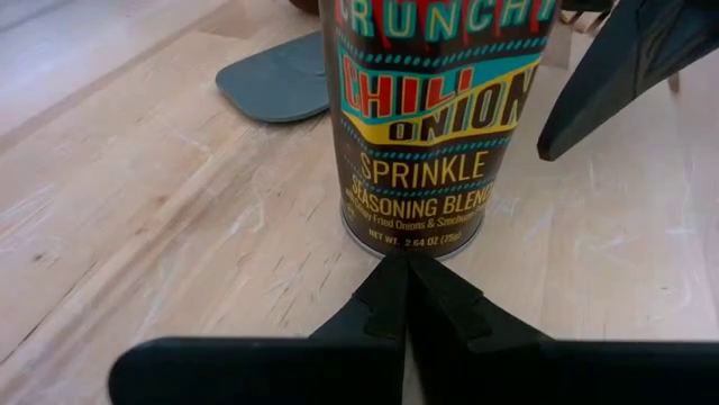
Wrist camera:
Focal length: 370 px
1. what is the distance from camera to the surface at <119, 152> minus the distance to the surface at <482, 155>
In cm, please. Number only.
7.2
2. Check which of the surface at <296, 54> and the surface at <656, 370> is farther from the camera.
surface at <296, 54>
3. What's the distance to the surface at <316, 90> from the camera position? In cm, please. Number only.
16.9
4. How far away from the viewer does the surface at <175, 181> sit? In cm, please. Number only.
14.5
